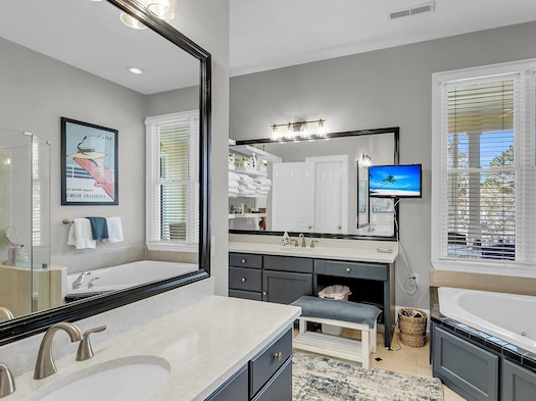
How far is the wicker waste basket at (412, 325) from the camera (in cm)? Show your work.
Edges: (413, 308), (413, 347)
Physical size ≈ 36.6 cm
Size in the image = 347 - 308 = 39 px
Focal length ≈ 300 px
Distance = focal length · physical size / size in the image = 300 · 36.6 / 39 = 281.5 cm
